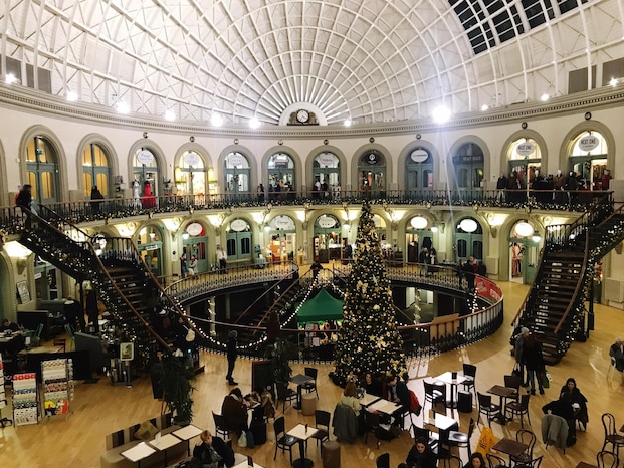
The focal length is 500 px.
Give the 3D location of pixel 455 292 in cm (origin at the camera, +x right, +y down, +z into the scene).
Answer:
(702, 287, 2442)

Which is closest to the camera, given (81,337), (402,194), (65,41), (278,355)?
(278,355)

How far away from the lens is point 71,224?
17244mm

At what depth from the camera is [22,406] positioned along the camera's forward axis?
460 inches

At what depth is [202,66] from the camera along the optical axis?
2770 cm

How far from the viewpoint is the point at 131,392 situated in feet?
44.4

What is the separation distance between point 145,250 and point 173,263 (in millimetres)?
1838

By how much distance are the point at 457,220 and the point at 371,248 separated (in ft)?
59.0

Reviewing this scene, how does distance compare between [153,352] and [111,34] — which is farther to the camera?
[111,34]

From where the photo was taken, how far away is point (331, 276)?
26.6 metres

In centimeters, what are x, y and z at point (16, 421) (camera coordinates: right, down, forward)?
(-690, 438, 1169)

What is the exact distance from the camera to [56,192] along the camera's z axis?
22109 millimetres

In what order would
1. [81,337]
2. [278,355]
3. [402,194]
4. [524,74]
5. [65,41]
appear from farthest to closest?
[402,194] → [524,74] → [65,41] → [81,337] → [278,355]

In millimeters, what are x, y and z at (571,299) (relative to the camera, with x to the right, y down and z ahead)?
(8238, 2091, 15894)

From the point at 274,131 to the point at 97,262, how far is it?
18500mm

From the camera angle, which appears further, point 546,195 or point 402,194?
point 402,194

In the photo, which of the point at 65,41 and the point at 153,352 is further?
the point at 65,41

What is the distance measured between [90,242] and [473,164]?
21.2 m

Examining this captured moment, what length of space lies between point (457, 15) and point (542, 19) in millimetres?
4568

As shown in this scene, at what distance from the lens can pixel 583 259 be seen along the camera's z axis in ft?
55.6

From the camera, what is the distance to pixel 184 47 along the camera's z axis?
26370 millimetres

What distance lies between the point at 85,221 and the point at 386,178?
1864 cm

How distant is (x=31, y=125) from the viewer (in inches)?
785
